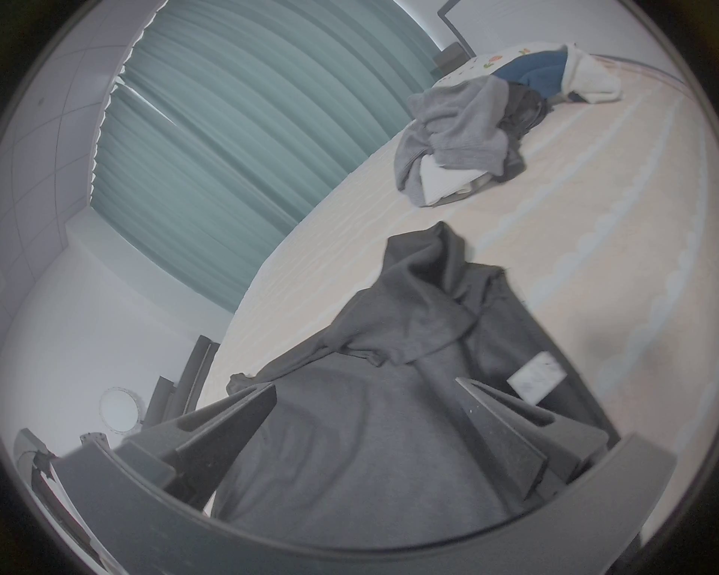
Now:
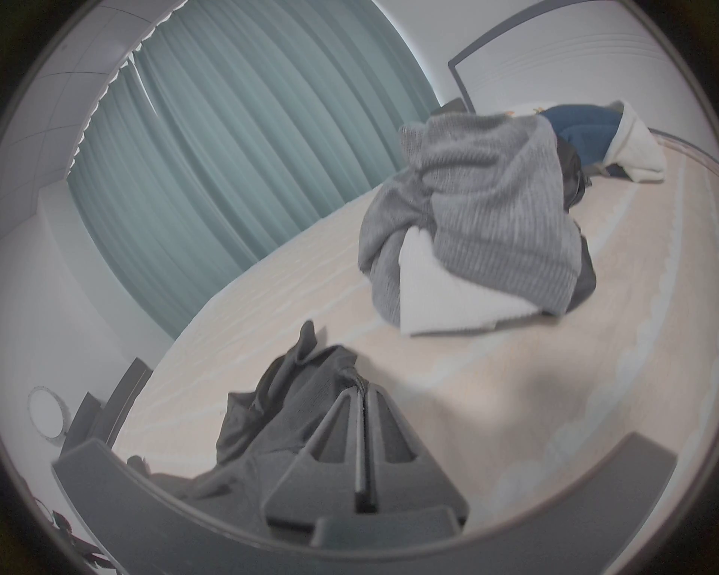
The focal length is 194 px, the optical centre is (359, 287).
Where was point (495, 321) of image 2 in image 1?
[468, 183]
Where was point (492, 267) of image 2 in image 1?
[457, 159]
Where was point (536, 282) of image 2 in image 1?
[476, 160]
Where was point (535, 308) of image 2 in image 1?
[482, 172]
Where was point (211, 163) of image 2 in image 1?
[236, 147]
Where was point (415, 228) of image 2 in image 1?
[426, 155]
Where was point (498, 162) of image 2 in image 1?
[457, 113]
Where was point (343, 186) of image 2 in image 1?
[363, 141]
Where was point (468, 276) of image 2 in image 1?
[450, 166]
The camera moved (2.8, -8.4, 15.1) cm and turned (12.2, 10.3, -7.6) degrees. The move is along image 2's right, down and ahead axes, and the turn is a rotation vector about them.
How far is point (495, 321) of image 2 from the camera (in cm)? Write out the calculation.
Same point in image 1: (468, 183)
Lens distortion: too large to triangulate
Estimated depth ~ 9.5 cm
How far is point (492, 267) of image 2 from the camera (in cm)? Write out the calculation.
Same point in image 1: (457, 159)
Lens distortion: too large to triangulate
Estimated depth ~ 8.7 cm
